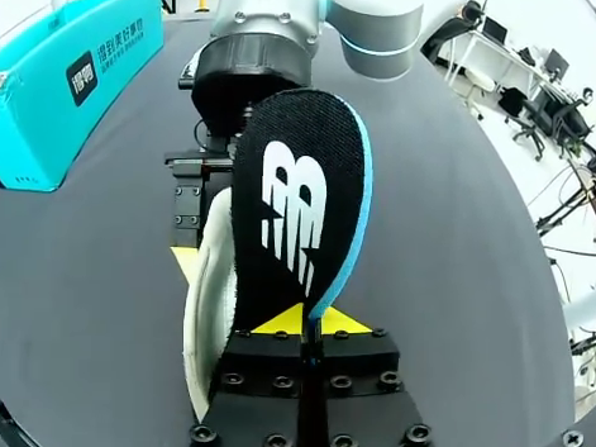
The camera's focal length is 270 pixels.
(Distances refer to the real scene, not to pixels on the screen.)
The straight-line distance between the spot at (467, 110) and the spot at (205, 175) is 22in.
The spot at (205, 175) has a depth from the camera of 8in.
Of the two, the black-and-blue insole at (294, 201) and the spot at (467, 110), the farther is the spot at (467, 110).
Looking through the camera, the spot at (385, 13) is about 7in away.
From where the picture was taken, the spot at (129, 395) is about 6in away.
